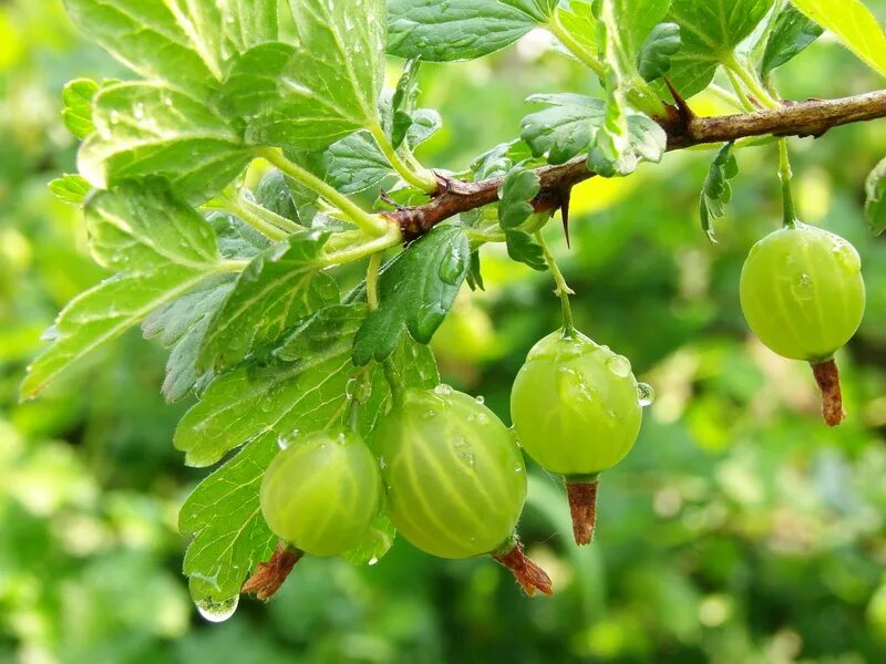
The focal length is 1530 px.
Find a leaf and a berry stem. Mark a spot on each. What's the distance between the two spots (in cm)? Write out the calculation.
Leaf: pixel (245, 473), depth ≈ 17.5 cm
Berry stem: pixel (560, 286), depth ≈ 18.0 cm
Offset across the image ≈ 4.2 cm
Depth offset = 18.0 - 17.5 = 0.5 cm
Distance = √(offset across the image² + depth offset²) = √(4.2² + 0.5²) = 4.2 cm
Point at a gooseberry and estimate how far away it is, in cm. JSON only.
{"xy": [577, 415], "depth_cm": 17.0}
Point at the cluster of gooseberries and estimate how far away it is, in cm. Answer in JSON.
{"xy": [549, 416], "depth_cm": 17.2}
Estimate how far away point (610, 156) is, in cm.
15.0
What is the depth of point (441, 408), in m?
0.17
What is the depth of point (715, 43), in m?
0.18
